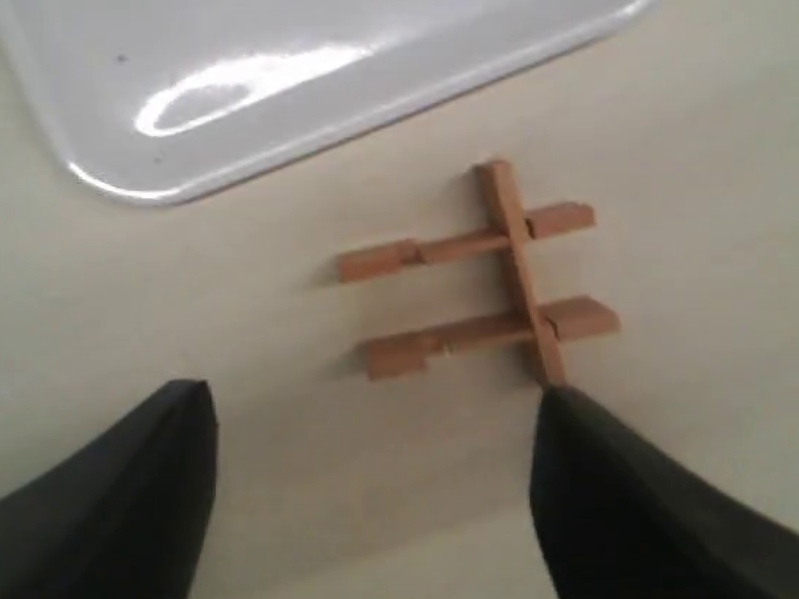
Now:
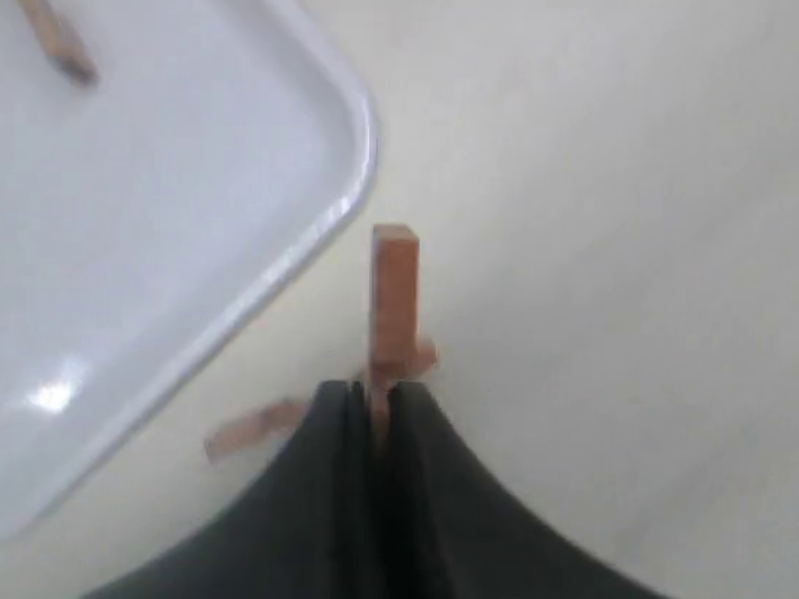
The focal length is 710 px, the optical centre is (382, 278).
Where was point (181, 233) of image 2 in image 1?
out of view
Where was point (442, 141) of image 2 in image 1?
[716, 8]
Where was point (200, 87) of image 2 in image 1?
out of view
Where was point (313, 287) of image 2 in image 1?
[528, 106]
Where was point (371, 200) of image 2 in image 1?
[621, 41]
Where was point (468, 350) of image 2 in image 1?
[645, 225]
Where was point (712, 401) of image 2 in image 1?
out of view
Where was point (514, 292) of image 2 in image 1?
[713, 186]
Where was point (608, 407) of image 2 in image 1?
[747, 325]
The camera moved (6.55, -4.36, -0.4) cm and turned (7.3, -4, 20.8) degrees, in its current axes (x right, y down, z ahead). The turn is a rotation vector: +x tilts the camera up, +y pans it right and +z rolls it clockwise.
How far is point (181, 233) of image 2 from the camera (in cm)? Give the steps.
Same point in image 1: out of view, so can't triangulate
Depth ≈ 22.5 cm
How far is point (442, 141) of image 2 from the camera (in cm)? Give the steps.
Same point in image 1: (716, 8)
Lens distortion: small
With the camera's turn undone = (716, 8) rotated by (-7.3, 4, -20.8) degrees = (658, -7)
Parallax in x = 658 - 442 = 216 px
Pixels from centre = 658 - 382 = 276 px
Depth = (focal length × move right - pixels from centre × move ahead) / parallax = (710 × 6.55 - 276 × (-0.4)) / 216 = (4650.5 - (-110.4)) / 216 = 4760.9 / 216 = 22.0 cm
